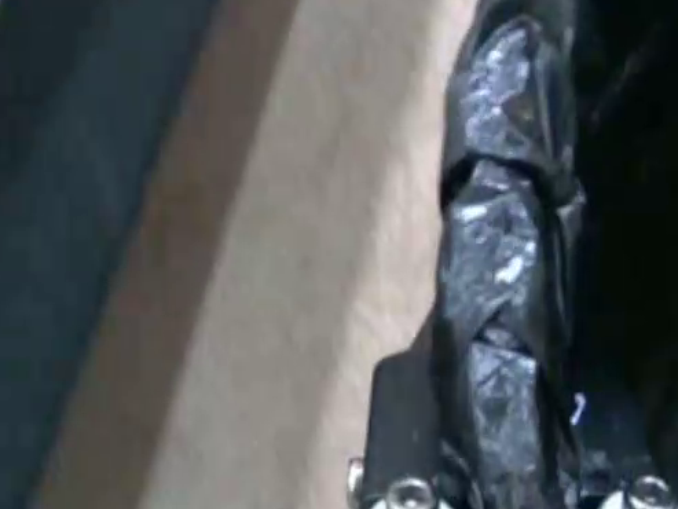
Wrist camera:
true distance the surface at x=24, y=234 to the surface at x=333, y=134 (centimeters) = 35.0
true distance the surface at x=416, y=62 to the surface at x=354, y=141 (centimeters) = 7.5
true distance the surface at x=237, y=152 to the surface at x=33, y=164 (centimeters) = 36.0
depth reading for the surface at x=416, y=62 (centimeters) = 58.9
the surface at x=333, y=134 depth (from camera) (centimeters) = 59.0
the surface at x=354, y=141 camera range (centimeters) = 57.7
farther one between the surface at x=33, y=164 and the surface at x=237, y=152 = surface at x=237, y=152
